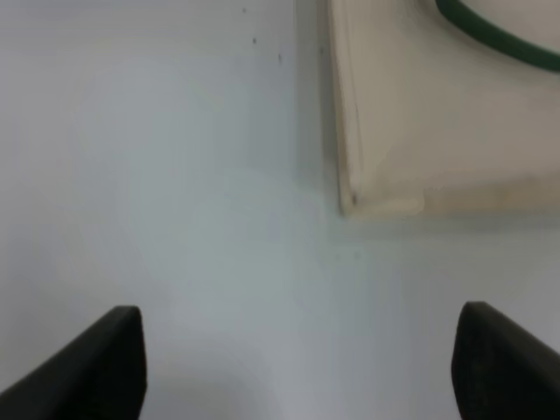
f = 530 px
<question>For the bag at pixel x=421, y=114, what's the left/right correction for the gripper, in inches?</question>
<answer>right by 3.5</answer>
<question>In this picture, how far from the camera is the bag at pixel x=421, y=114, in inches?</question>
<answer>14.1</answer>
